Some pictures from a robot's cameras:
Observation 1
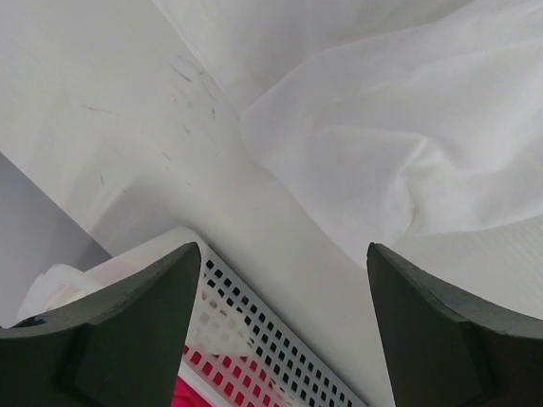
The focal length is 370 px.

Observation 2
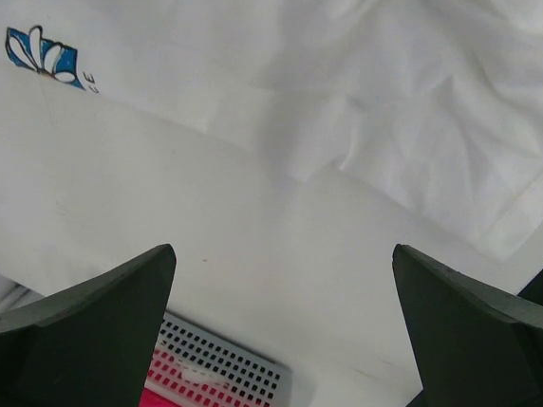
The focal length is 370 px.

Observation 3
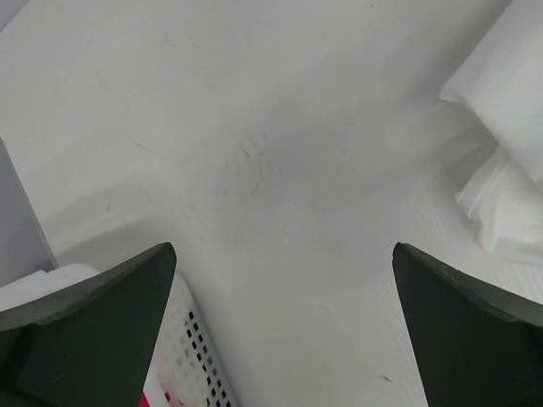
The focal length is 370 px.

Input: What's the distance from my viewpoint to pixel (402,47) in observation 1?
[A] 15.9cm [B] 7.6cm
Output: A
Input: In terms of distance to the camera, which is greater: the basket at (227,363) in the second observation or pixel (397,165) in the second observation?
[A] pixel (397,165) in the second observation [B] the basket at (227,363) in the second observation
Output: B
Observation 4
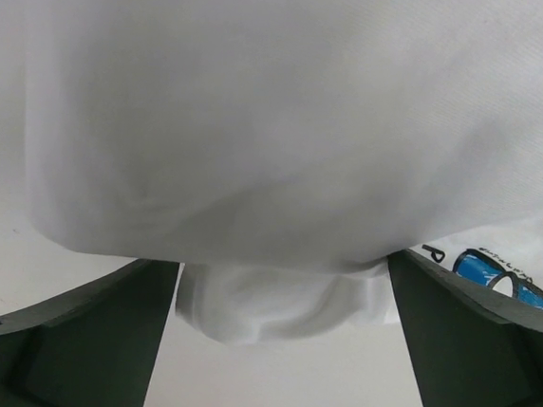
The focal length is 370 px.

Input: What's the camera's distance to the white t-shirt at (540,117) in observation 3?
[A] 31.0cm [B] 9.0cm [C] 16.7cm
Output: C
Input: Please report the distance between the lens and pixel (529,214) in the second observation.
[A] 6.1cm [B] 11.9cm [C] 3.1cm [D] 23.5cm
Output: D
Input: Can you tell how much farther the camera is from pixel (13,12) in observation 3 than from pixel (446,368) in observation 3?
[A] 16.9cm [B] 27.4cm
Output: B
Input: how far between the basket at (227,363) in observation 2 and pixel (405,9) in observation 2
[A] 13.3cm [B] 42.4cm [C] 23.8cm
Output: B
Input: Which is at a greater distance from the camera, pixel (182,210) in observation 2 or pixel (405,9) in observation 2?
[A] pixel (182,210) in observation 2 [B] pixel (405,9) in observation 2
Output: A
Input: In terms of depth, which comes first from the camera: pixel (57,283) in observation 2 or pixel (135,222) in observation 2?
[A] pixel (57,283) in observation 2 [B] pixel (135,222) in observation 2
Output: B
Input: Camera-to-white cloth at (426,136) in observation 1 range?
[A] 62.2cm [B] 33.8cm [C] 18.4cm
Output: C
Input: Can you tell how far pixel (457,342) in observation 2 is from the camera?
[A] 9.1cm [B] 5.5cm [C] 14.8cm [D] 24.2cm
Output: A
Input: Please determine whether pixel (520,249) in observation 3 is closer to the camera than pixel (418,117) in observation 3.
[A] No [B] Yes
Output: B
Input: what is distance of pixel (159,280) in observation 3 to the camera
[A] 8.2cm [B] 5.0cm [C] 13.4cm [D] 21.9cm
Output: C
